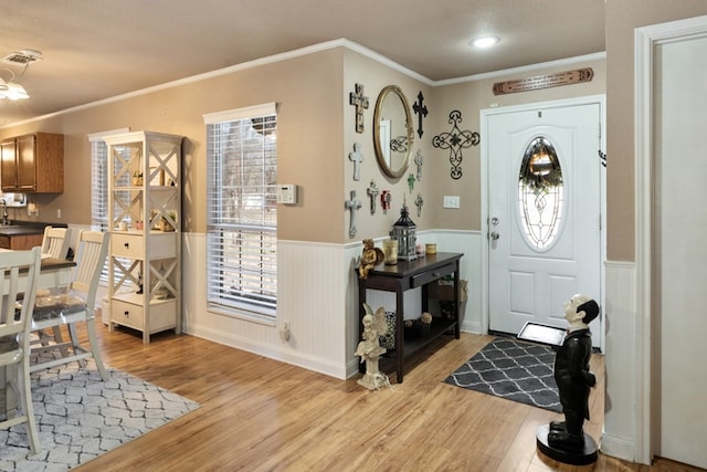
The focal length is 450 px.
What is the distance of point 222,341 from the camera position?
395 centimetres

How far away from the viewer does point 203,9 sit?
8.71 feet

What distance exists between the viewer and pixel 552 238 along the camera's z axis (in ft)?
12.7

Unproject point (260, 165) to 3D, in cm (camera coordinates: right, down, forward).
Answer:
(-77, -58, 373)

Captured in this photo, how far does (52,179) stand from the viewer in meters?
5.64

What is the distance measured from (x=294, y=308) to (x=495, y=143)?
2298mm

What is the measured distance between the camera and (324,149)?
3.25 m

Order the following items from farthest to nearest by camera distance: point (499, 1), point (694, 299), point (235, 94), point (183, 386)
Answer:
point (235, 94)
point (183, 386)
point (499, 1)
point (694, 299)

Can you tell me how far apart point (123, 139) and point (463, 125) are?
10.2ft

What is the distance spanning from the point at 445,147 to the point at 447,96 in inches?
18.5

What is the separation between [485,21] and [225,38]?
68.0 inches

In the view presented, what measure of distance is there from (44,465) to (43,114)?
5.26 m

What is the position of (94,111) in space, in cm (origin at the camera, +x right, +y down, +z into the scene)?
(-294, -142, 516)

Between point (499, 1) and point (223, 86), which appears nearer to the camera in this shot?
point (499, 1)

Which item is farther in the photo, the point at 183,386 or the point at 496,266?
the point at 496,266

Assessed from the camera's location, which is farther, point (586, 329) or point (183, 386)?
point (183, 386)

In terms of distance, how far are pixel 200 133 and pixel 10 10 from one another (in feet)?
5.27

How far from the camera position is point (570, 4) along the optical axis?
2648 millimetres

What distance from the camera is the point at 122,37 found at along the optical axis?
3098 mm

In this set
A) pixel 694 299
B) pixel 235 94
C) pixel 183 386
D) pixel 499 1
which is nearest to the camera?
pixel 694 299

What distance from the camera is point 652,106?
211cm

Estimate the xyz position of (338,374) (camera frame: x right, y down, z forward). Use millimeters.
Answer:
(-106, 982, 3234)

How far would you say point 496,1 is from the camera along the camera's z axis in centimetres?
258
